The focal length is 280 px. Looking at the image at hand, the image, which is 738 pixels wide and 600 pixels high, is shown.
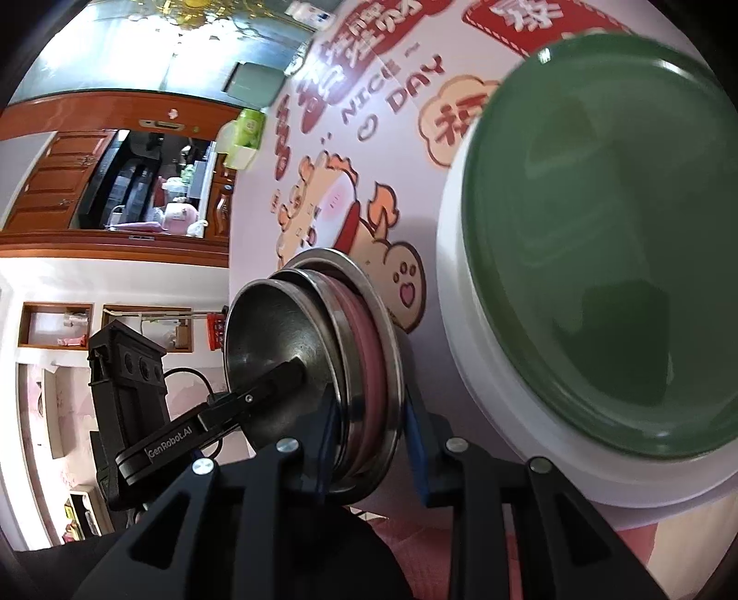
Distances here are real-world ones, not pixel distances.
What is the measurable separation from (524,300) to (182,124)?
0.942 m

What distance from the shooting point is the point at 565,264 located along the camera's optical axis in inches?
3.35

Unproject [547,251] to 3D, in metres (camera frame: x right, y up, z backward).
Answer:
(0.067, 0.025, -0.090)

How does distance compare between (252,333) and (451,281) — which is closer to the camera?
(451,281)

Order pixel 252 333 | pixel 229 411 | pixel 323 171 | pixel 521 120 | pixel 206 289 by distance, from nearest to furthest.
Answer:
1. pixel 521 120
2. pixel 229 411
3. pixel 252 333
4. pixel 323 171
5. pixel 206 289

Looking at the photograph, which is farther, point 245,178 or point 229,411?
point 245,178

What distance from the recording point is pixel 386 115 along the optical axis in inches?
8.12

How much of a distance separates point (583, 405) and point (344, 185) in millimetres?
254

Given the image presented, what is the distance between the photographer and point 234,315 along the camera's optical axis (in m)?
0.172

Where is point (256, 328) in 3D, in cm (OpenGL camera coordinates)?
(-7.6, -0.7, -17.9)

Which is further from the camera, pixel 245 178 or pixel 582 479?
pixel 245 178

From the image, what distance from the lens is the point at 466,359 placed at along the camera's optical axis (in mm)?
130

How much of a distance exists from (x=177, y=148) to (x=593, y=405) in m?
2.542

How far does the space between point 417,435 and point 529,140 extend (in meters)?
0.125

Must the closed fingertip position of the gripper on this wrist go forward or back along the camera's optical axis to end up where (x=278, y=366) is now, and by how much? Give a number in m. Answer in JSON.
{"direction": "forward", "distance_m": 0.043}

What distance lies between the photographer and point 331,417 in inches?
3.87

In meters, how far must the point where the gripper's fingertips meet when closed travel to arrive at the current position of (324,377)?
0.050

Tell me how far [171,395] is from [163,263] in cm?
77.1

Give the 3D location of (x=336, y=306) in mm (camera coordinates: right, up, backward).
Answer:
(-14, 5, -120)

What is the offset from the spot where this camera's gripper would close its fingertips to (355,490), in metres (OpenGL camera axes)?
(-0.008, -0.048, 0.010)

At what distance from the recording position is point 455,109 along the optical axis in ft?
0.501

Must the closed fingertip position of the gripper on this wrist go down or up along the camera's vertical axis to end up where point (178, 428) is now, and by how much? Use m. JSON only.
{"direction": "down", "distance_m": 0.020}

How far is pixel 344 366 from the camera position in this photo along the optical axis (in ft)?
0.359

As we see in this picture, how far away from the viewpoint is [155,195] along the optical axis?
4.227 ft

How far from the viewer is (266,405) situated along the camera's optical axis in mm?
165

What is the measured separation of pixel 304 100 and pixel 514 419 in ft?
1.661

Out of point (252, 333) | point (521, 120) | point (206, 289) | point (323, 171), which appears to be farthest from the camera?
point (206, 289)
